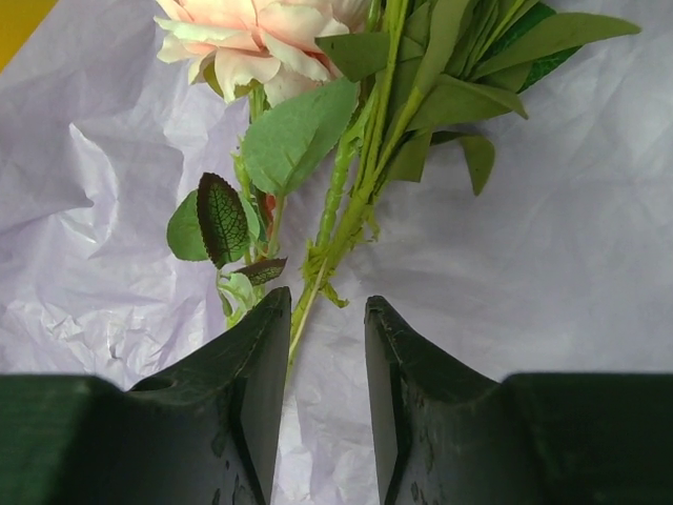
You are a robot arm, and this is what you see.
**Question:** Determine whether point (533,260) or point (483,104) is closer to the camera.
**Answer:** point (483,104)

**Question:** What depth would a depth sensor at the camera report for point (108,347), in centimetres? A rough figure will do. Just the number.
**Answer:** 28

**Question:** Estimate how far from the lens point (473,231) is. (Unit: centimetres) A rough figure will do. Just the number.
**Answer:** 16

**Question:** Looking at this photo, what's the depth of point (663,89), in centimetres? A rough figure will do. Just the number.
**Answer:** 13

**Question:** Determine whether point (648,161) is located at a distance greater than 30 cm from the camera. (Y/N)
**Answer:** N

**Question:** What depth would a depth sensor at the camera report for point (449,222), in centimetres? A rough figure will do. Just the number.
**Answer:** 17

